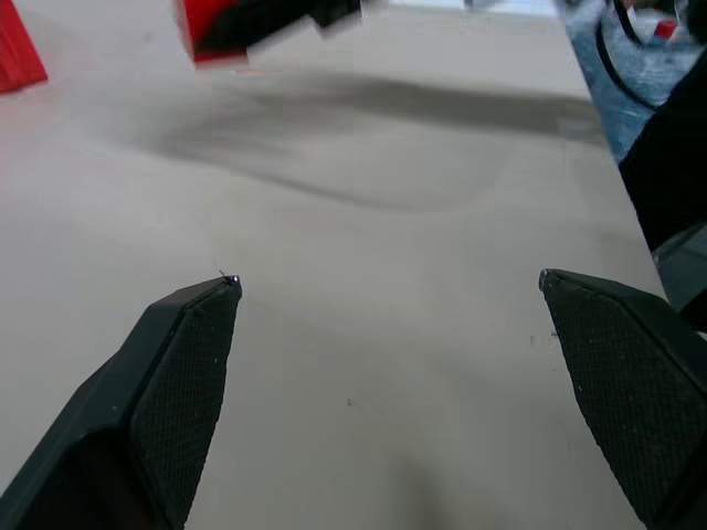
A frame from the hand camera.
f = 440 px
Q: Let me know whether the point at x=566, y=298 is farther from the camera than 70 mm. True or false?
A: true
Q: Can you see whether the point at x=651, y=507 or the point at x=520, y=155 is farther from the camera?
A: The point at x=520, y=155 is the farther one.
Q: Is the point at x=583, y=400 nearer to the camera than the point at x=672, y=394, or the other way round?
A: The point at x=672, y=394 is nearer the lens.
Q: What's the range from the camera to the point at x=562, y=138? A rough figure will do.
A: I'd say 312 mm.
Q: How far from the camera would you say the point at x=577, y=308 is? A rough figure will do.
A: Close to 87 mm.
